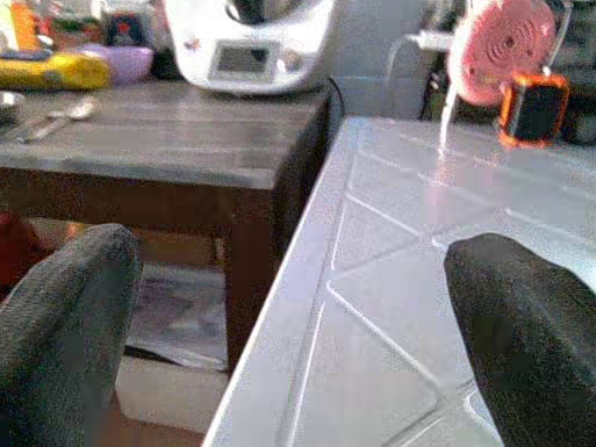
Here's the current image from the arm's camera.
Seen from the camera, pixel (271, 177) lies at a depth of 49.2cm.
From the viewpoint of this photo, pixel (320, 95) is 89.6cm away.
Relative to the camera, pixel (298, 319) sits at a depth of 25.3cm.
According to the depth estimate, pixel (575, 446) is 6.3cm from the camera.
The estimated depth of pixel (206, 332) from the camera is 93.7cm.
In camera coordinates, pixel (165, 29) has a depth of 106.6cm.
